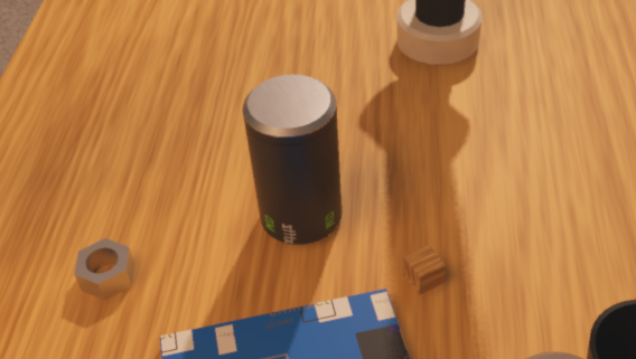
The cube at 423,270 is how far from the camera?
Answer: 58 cm
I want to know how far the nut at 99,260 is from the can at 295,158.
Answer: 18 cm
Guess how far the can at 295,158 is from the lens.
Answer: 56 cm
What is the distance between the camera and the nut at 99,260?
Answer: 62 cm
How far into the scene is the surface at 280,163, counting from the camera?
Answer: 56 cm
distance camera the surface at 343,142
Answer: 71 cm
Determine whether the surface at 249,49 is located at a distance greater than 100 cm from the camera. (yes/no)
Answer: No
